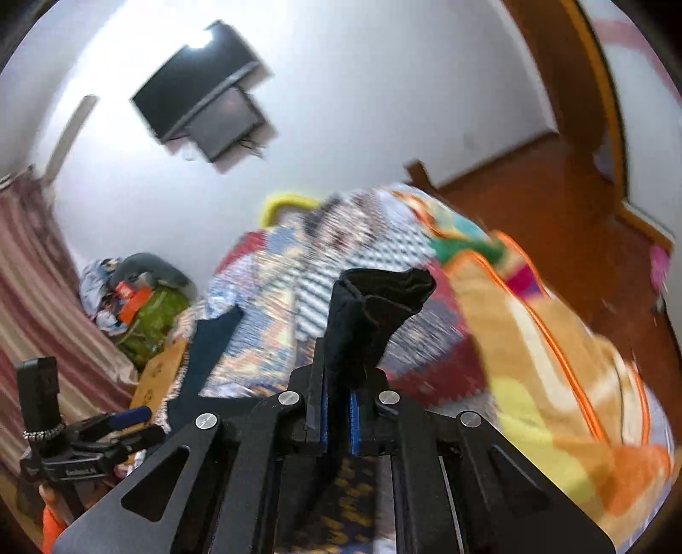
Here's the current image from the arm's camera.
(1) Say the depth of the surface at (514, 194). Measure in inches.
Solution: 47.1 in or so.
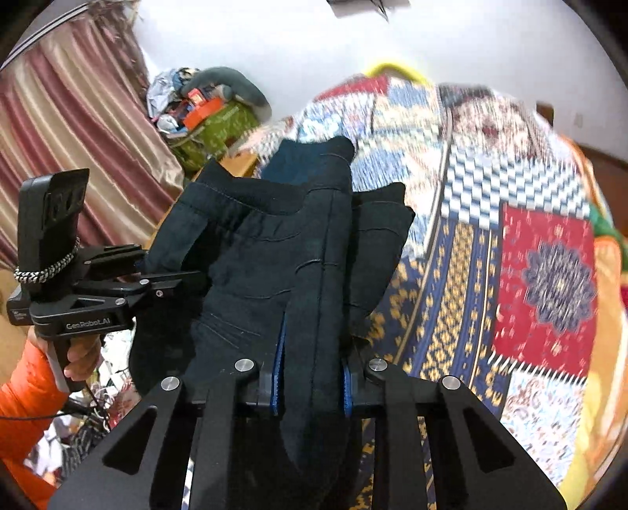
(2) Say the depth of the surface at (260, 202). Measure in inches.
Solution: 7.1 in or so.
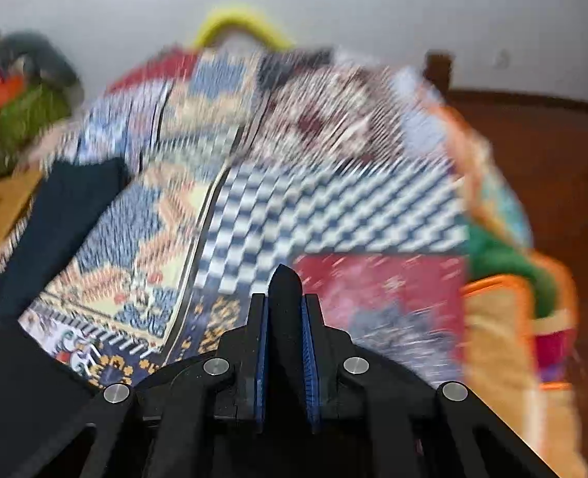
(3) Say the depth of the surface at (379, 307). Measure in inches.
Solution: 10.8 in or so.
